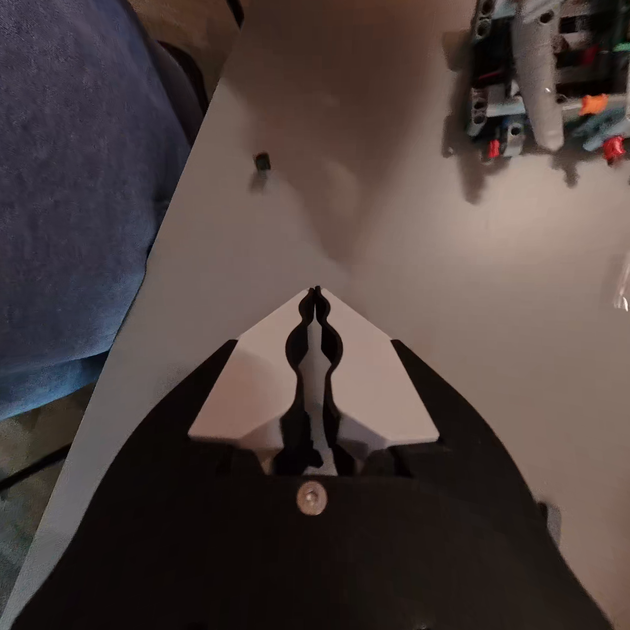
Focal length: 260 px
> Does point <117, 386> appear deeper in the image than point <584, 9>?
yep
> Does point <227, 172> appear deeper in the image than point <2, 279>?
yep
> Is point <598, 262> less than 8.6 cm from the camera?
nope
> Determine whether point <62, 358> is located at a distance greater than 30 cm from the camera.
nope
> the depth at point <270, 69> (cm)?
17.4 cm
